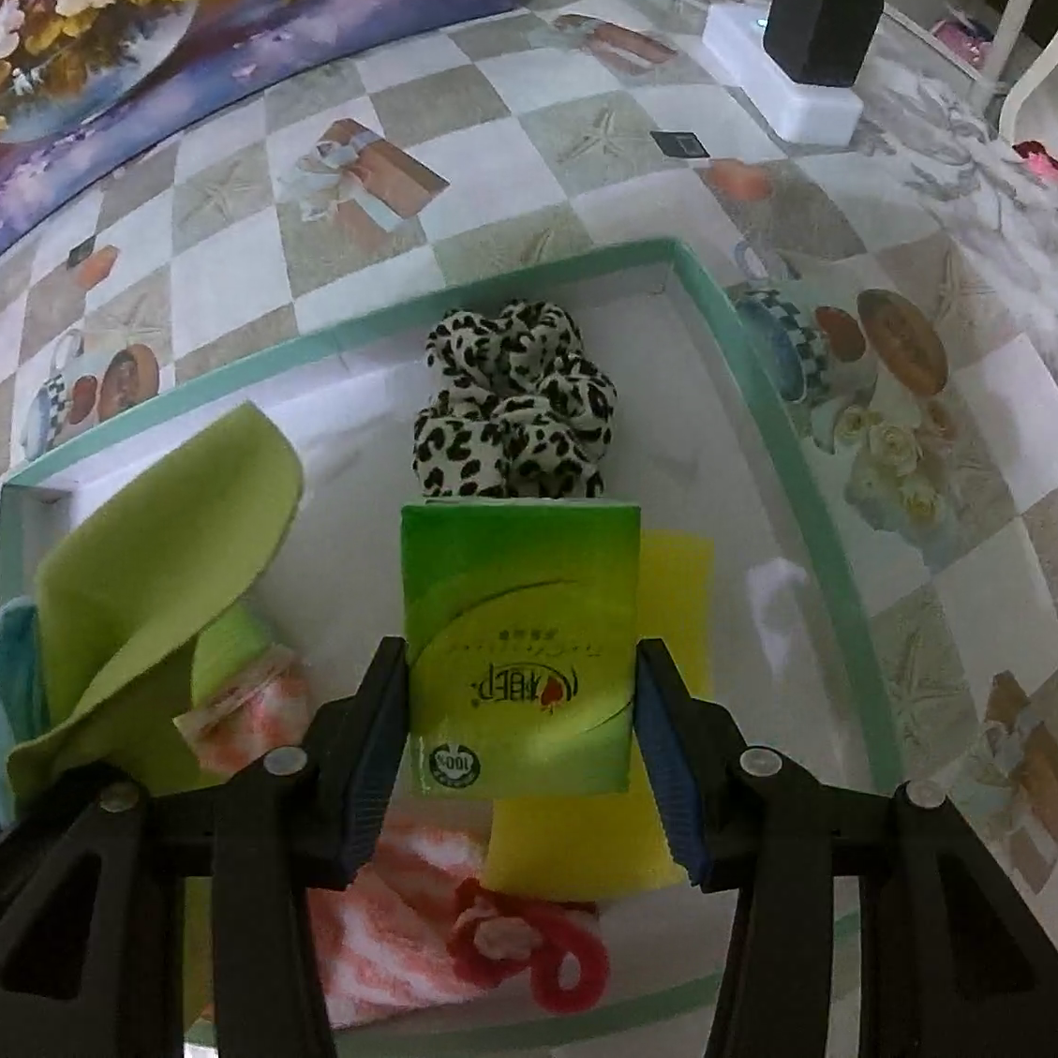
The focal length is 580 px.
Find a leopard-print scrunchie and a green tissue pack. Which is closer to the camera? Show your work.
Leopard-print scrunchie: pixel (522, 412), depth ≈ 15.7 cm
Green tissue pack: pixel (522, 594), depth ≈ 11.1 cm
Comparison: 11.1 < 15.7
Answer: green tissue pack
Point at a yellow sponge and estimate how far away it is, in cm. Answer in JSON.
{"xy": [553, 848], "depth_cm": 12.7}
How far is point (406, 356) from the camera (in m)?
0.200
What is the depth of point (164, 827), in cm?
6.4
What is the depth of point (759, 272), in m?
0.208
